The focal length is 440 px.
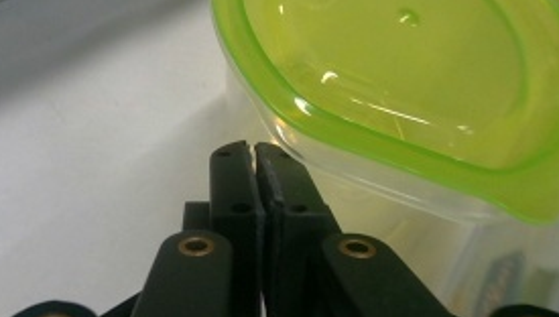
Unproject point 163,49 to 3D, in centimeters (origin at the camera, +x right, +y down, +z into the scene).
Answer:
(-4.6, -4.3, 17.2)

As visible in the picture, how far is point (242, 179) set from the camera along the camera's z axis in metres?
0.098

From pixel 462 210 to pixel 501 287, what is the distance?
0.030 metres

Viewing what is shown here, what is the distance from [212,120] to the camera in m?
0.162

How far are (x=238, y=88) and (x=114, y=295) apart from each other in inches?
3.57

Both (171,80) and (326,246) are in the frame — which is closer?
(326,246)

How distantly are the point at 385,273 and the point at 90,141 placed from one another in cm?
11.1

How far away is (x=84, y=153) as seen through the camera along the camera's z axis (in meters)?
0.141

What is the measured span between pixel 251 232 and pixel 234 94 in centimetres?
9.6

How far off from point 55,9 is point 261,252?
14.1cm

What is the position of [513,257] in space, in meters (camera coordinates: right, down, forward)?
(0.086, 0.037, 0.173)

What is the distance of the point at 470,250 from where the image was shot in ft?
0.555

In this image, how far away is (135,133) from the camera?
150mm

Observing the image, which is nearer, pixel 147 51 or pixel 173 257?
pixel 173 257

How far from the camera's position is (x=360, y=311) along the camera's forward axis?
0.206ft

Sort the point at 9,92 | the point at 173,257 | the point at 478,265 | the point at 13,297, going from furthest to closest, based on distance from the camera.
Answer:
1. the point at 478,265
2. the point at 9,92
3. the point at 13,297
4. the point at 173,257

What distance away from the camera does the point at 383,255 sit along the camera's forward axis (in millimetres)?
78

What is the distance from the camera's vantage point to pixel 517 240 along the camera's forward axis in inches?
6.96

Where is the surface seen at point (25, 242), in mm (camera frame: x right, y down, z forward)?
(-76, 25, 121)

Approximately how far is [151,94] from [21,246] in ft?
0.230

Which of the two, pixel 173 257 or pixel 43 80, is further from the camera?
pixel 43 80

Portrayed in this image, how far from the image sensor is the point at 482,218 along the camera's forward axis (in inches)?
6.82

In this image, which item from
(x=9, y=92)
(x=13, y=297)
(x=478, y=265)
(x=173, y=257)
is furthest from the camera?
(x=478, y=265)
